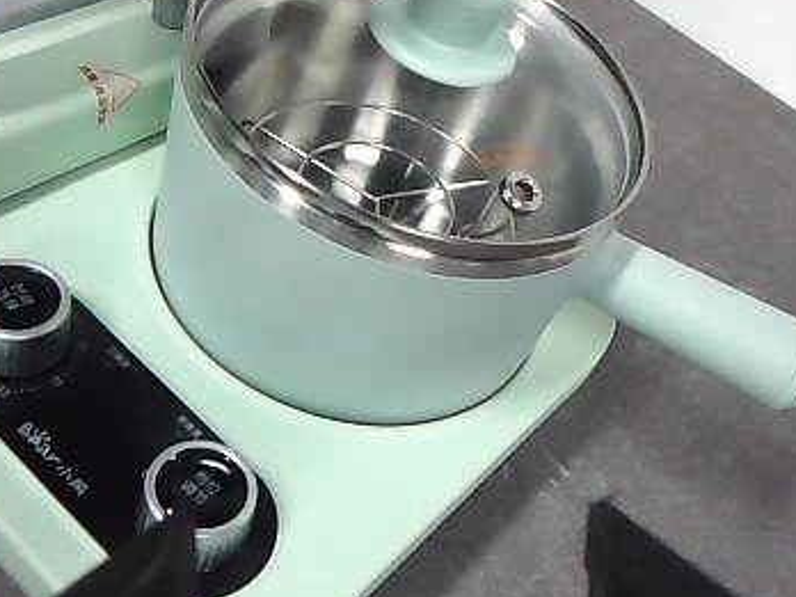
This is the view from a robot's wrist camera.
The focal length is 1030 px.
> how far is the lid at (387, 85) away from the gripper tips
23.4 cm
